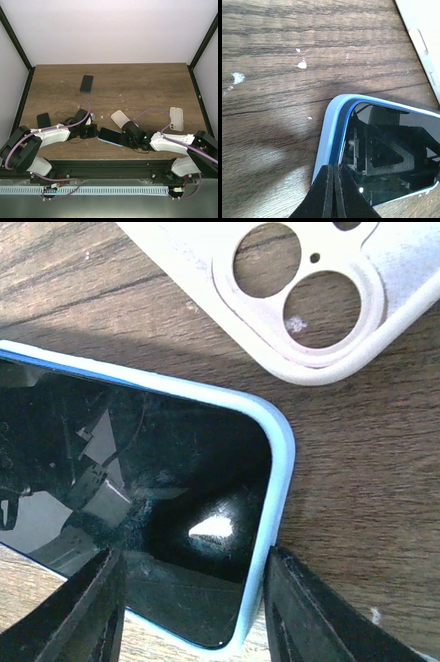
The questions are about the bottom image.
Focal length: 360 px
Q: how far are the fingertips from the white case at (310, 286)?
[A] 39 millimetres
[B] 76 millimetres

[B]

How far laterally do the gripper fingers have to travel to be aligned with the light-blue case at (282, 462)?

19 millimetres to the right

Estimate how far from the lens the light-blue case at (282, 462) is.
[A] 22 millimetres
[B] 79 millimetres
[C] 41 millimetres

[B]

